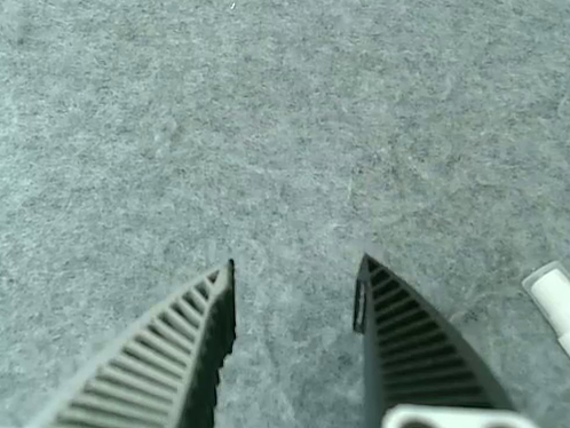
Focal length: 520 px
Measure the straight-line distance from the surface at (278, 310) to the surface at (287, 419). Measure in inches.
1.4

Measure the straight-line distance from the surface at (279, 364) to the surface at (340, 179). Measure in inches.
2.9

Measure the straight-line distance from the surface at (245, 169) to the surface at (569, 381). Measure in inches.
5.5

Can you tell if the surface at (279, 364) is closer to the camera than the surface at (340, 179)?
yes

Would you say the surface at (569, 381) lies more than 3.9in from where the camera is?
yes

